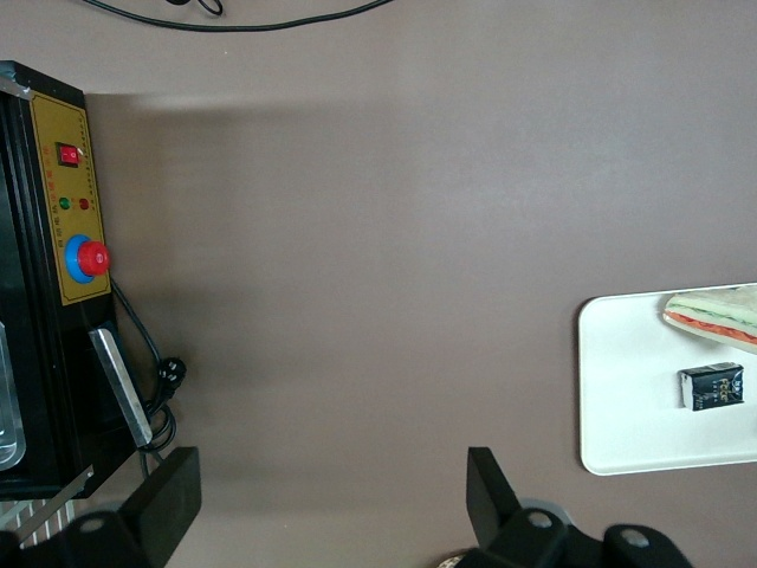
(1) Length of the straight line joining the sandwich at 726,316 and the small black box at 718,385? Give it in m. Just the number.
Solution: 0.125
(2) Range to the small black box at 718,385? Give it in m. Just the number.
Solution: 0.598
